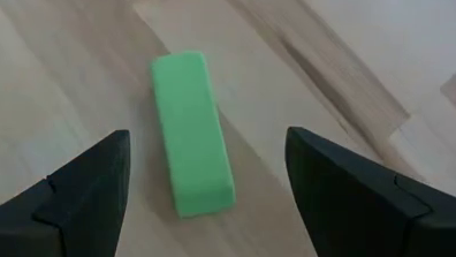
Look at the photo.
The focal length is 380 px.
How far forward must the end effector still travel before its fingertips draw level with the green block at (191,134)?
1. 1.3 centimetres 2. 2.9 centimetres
2. 2.9 centimetres
